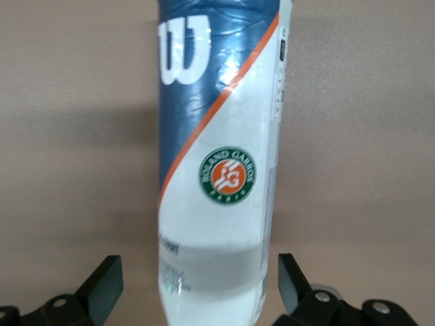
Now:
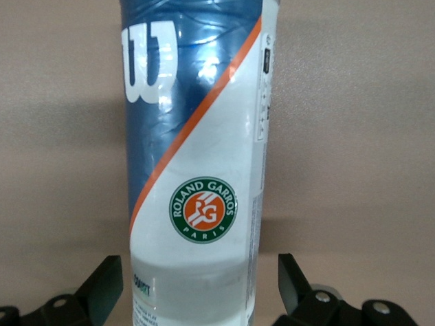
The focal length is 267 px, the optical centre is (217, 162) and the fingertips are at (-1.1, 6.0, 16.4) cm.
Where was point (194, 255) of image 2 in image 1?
[218, 216]
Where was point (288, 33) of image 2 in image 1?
[298, 29]
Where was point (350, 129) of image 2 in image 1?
[353, 116]
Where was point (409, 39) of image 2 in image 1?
[407, 35]
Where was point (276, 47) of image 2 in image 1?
[289, 40]
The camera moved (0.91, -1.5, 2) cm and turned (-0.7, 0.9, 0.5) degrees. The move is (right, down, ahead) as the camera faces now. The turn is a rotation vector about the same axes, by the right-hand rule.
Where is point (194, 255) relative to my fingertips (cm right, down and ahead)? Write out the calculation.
In image 1: (218, 216)
Lens distortion: small
Corrected for the turn = (218, 216) rotated by (0.7, -0.9, -0.5) degrees = (214, 213)
Shift in y = 213 - 255 = -42 px
Pixels from centre = 213 - 162 = 51 px
Depth = (focal length · move down - pixels from centre · move ahead) / shift = (267 · (-1.5) - 51 · 2) / (-42) = (-400.5 - 102) / (-42) = -502.5 / (-42) = 12.0 cm
Right of the camera = (x - centre x) · depth / focal length = (194 - 217) · 12.0 / 267 = -1.0 cm
Down from the camera = (y - centre y) · depth / focal length = (255 - 162) · 12.0 / 267 = 4.2 cm
From the fingertips = (right, down, depth) - fingertips = (-1.0, 4.2, 12.0) - (-1.1, 6.0, 16.4) = (0.1, -1.8, -4.4) cm
Is that point where the fingertips would close? no
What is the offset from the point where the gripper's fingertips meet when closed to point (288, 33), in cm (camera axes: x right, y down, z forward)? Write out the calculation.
In image 1: (298, 29)
Lens distortion: small
Corrected for the turn = (298, 29) rotated by (0.7, -0.9, -0.5) degrees = (293, 25)
Shift in y = 25 - 33 = -8 px, too small to triangulate
Depth by eye ≈ 15.7 cm
Right of the camera = (x - centre x) · depth / focal length = (288 - 217) · 15.7 / 267 = 4.2 cm
Down from the camera = (y - centre y) · depth / focal length = (33 - 162) · 15.7 / 267 = -7.6 cm
From the fingertips = (right, down, depth) - fingertips = (4.2, -7.6, 15.7) - (-1.1, 6.0, 16.4) = (5.3, -13.6, -0.7) cm
Is that point where the fingertips would close? no
